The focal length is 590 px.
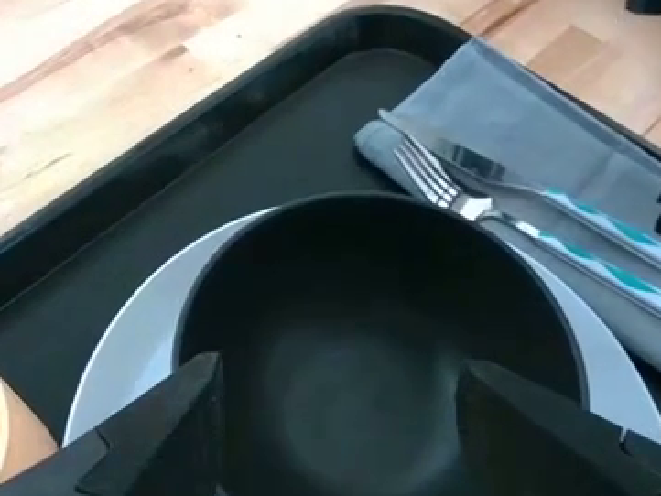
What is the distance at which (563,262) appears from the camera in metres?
0.338

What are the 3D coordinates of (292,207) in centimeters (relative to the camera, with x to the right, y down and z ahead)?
(-1.7, -1.7, 25.4)

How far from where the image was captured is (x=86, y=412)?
0.831ft

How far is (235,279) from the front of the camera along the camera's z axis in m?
0.248

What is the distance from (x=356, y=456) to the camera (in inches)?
10.54

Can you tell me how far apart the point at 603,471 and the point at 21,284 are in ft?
1.008

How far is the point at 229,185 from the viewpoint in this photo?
0.363 metres

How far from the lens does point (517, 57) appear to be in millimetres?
472

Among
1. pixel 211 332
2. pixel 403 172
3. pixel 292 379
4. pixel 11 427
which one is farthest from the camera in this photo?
pixel 403 172

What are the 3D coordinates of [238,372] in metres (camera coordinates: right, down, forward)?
(-0.041, 0.055, 0.255)

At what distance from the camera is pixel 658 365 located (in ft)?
1.050

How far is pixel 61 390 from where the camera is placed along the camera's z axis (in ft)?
0.924

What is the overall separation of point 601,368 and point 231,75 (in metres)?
0.298

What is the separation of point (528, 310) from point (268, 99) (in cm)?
21.7

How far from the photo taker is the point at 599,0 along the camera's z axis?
53.3 centimetres

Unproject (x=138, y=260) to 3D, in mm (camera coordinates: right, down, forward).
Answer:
(-109, 7, 326)

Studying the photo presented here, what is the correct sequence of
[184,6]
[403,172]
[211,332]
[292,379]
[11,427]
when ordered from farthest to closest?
[184,6] > [403,172] > [292,379] > [211,332] > [11,427]

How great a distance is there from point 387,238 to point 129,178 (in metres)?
0.155

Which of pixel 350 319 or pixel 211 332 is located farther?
pixel 350 319

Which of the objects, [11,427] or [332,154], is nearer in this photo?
[11,427]

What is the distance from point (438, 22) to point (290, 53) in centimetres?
11.9

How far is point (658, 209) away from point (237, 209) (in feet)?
0.831

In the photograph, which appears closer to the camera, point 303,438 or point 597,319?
point 303,438
